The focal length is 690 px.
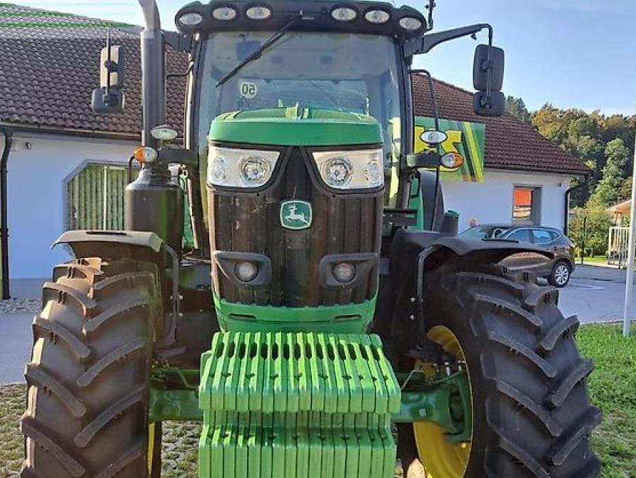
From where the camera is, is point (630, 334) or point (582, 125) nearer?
point (630, 334)

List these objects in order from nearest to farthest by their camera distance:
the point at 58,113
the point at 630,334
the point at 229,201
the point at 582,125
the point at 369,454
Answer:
the point at 369,454
the point at 229,201
the point at 630,334
the point at 58,113
the point at 582,125

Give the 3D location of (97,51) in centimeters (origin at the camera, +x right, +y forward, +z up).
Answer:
(-528, 1670, 447)

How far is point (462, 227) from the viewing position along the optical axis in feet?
65.6

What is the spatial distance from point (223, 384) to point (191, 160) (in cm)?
182

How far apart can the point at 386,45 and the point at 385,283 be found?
146cm

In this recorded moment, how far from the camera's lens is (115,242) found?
10.2 ft

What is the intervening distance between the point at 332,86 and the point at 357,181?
4.03ft

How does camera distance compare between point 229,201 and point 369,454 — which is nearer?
point 369,454

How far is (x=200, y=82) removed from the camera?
4.20 metres

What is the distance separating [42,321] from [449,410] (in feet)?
6.00

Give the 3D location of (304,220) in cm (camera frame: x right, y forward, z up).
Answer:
(-6, 307, 8)

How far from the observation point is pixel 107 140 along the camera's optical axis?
13182 mm

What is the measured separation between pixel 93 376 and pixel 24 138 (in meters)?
10.9

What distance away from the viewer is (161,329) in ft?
11.3

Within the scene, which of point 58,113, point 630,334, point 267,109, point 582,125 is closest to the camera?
point 267,109

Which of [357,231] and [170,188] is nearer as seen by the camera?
[357,231]

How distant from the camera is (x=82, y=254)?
3300 millimetres

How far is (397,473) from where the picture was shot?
4328 mm

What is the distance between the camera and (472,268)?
3.51 meters

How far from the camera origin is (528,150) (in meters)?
21.6

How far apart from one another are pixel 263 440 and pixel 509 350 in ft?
3.62

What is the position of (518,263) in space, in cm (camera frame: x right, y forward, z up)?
(206, 712, -25)
